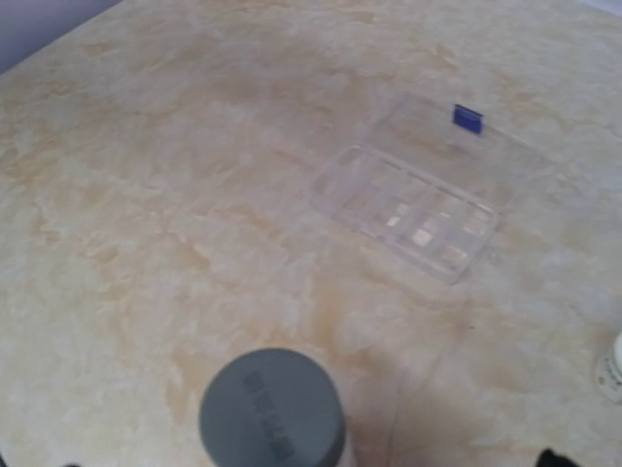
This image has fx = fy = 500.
1. Depth of point <327, 72> from the viewer? (in mm) A rough figure will do.
465 mm
2. the depth at point <513, 192>? (in mm) A rough figure will do.
350 mm
3. Now find how far point <540, 436> is from point <513, 192>. (in mm) A rough figure will do.
178 mm
4. does point <327, 234> exceed 900 mm in distance from the camera
True or false?
false
5. how far is point <327, 72> from point <433, 187> in real life
(in mm) A rough figure will do.
176 mm
